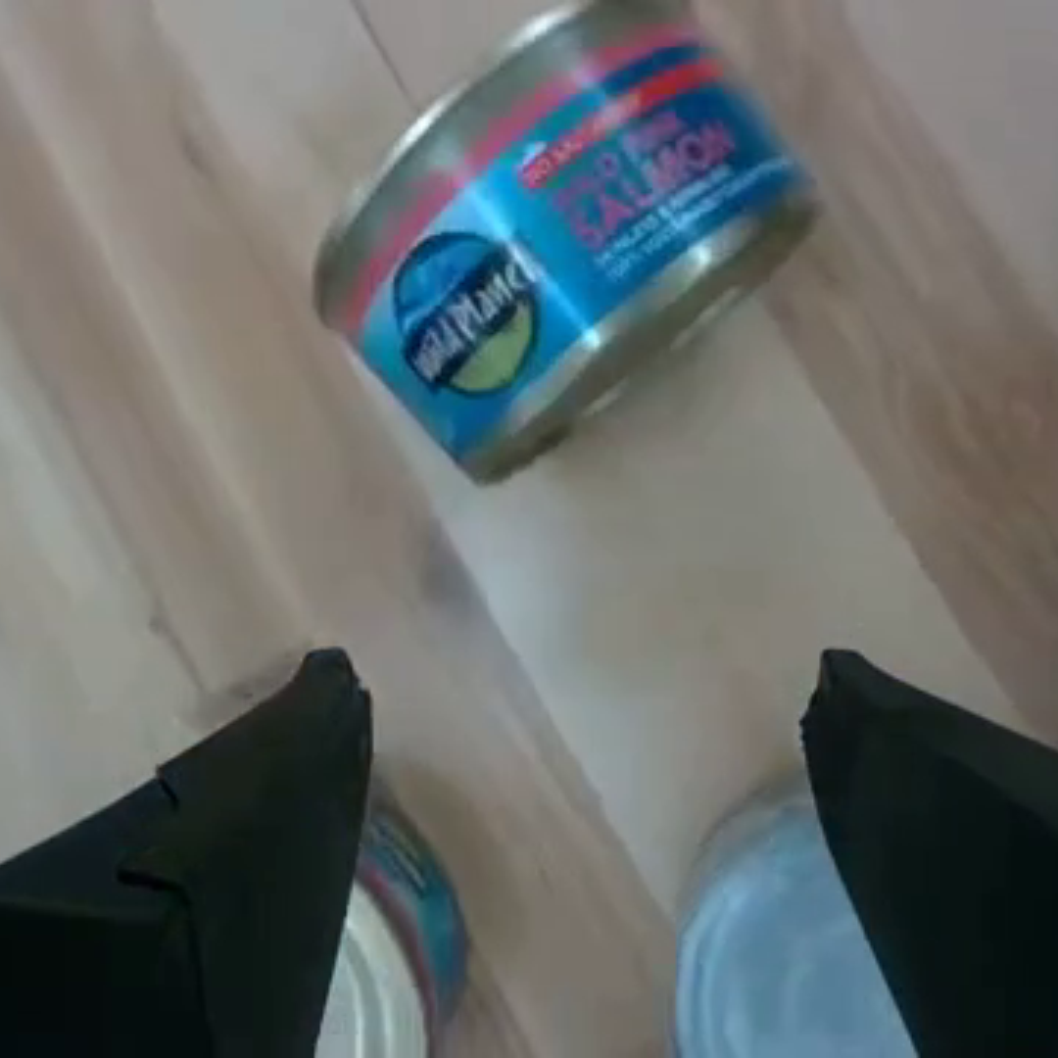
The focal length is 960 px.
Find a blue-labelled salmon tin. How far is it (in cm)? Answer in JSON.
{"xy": [562, 236], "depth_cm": 13.6}
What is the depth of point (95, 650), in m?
0.248
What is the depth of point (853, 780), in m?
0.092
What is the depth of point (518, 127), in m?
0.135
